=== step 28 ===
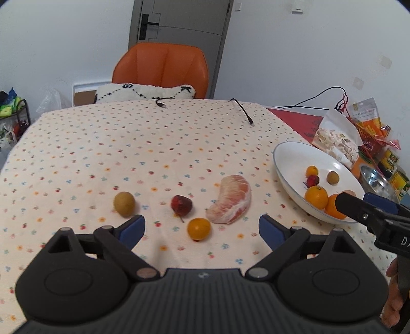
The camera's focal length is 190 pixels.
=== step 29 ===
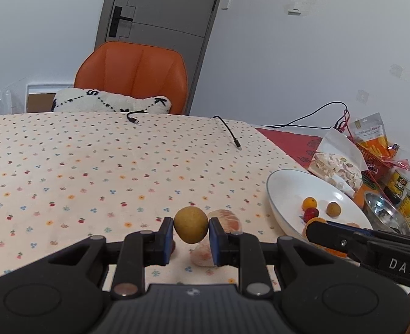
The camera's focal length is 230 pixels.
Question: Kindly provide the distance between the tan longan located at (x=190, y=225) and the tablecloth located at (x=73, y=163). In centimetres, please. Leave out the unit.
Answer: 23.8

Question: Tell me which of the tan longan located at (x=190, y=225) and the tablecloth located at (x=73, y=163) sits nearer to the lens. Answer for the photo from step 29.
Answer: tan longan

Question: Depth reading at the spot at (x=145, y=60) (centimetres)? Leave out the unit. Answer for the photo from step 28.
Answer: 80.8

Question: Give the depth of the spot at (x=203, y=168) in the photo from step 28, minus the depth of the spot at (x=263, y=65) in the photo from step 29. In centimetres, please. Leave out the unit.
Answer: -93.4

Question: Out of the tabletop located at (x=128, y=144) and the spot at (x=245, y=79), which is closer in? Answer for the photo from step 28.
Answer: tabletop located at (x=128, y=144)

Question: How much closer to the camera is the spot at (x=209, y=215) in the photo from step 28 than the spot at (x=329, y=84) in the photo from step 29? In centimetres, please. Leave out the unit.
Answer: 66.9

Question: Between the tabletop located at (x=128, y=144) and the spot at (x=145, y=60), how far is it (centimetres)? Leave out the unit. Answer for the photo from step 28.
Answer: 72.4

